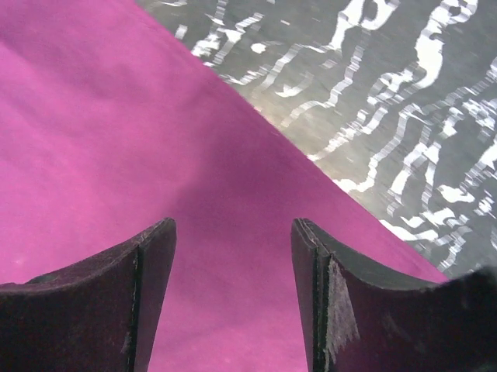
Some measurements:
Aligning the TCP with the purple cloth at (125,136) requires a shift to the left.
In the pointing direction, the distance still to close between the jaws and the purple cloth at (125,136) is 0.062 m.
